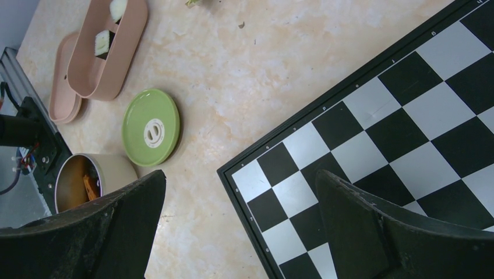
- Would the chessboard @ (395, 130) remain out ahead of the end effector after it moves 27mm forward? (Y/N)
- Y.
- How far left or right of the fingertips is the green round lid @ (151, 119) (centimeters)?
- Best guess: 13.7cm left.
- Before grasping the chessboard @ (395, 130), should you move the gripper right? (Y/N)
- Y.
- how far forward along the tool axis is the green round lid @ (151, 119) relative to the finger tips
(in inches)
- The green round lid @ (151, 119): 7.3in.
